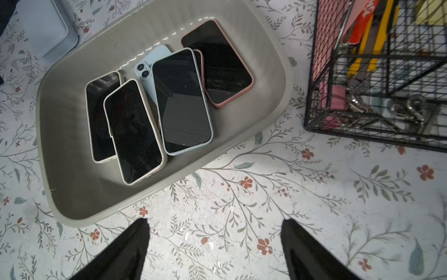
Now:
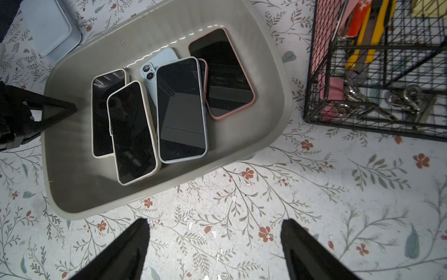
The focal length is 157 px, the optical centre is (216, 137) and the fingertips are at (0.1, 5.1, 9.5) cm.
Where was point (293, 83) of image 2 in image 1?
[294, 90]
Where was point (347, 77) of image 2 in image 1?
[349, 85]
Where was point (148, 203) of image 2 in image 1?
[143, 212]
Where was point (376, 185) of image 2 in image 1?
[379, 197]
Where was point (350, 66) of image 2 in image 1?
[352, 74]
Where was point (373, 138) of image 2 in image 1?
[376, 149]
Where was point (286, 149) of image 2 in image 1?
[286, 158]
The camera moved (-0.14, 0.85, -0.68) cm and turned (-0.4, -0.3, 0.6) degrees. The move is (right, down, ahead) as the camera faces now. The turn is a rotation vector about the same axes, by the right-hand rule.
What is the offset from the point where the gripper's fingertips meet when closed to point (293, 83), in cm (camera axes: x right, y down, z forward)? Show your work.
In image 1: (294, 90)
Lens distortion: small
Corrected for the turn = (294, 90) rotated by (0.4, 0.3, -0.6) degrees = (295, 88)
Parallax in y = 88 - 83 = 5 px, too small to triangulate
Depth: about 24.6 cm
Right of the camera: about 12.2 cm
Down from the camera: about -7.8 cm
Offset = (right, down, depth) - fingertips = (12.2, -7.8, 24.6) - (0.1, 5.1, 9.5) = (12.1, -12.9, 15.1) cm
Is that point where the fingertips would close? no
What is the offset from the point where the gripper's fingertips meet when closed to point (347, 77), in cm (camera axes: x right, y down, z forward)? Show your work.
In image 1: (349, 85)
Lens distortion: small
Corrected for the turn = (349, 85) rotated by (0.4, 0.3, -0.6) degrees = (350, 82)
Parallax in y = 82 - 77 = 5 px, too small to triangulate
Depth: about 21.7 cm
Right of the camera: about 18.2 cm
Down from the camera: about -7.8 cm
Offset = (right, down, depth) - fingertips = (18.2, -7.8, 21.7) - (0.1, 5.1, 9.5) = (18.1, -12.9, 12.2) cm
Is that point where the fingertips would close? no
